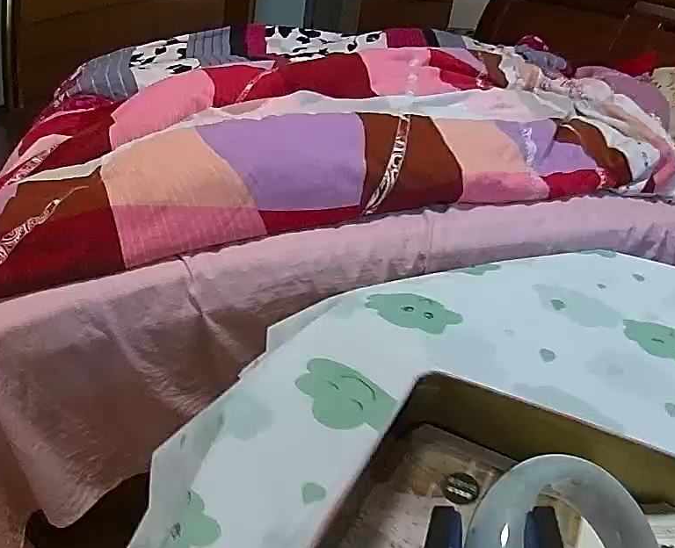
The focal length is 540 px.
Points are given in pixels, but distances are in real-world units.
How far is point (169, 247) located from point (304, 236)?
0.650 ft

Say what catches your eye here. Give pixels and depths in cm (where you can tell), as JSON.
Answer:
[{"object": "pale jade bangle", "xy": [576, 481]}, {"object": "patchwork quilt", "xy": [308, 156], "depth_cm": 81.7}]

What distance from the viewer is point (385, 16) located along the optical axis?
3092mm

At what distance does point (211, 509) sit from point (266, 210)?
589 mm

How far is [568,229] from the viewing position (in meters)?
0.931

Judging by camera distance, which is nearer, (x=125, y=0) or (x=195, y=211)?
(x=195, y=211)

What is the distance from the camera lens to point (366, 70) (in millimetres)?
1121

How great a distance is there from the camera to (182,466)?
0.297 m

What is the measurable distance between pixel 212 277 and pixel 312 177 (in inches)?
8.22

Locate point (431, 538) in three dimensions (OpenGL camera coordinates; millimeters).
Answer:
(17, -53, -99)

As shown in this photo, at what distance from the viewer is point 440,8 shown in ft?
10.599

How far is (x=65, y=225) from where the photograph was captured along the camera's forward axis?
69.1 centimetres

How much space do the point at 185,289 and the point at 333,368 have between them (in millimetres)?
456

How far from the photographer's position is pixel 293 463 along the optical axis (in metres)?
0.250

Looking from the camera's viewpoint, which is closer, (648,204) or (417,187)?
(417,187)

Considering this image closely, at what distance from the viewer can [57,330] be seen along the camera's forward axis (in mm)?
654

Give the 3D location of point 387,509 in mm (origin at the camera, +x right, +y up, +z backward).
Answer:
(19, -105, -227)

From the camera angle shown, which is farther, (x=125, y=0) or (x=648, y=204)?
(x=125, y=0)
